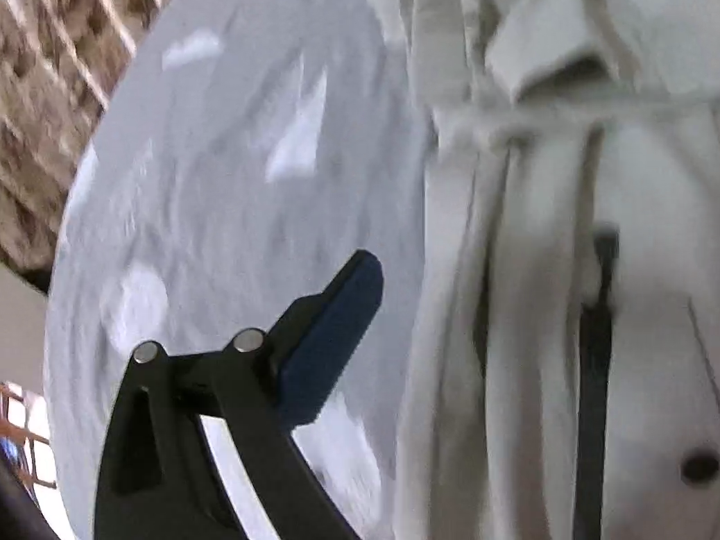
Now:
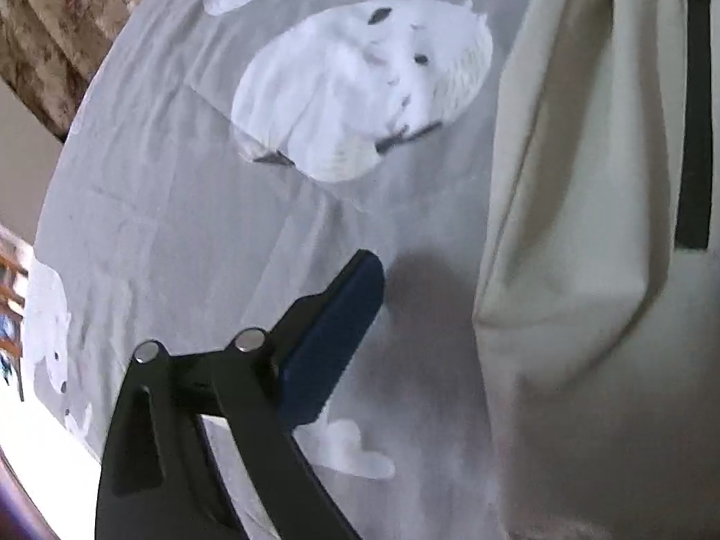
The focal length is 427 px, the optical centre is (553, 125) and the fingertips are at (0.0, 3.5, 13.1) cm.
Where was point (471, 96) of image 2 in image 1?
[373, 519]
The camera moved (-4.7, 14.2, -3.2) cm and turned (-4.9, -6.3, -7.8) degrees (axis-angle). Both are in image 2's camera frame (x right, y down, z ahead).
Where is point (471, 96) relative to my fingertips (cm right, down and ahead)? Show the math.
Match in image 1: (373, 519)
Lens distortion: too large to triangulate
Estimated depth ≈ 15.5 cm
Right of the camera = (x - centre x) × depth / focal length = (471 - 553) × 15.5 / 427 = -3.0 cm
Down from the camera = (y - centre y) × depth / focal length = (96 - 125) × 15.5 / 427 = -1.1 cm
Offset = (right, down, depth) - fingertips = (-3.0, -1.1, 15.5) - (0.0, 3.5, 13.1) = (-3.0, -4.6, 2.4) cm
If I closed now, would that point be between the fingertips? no
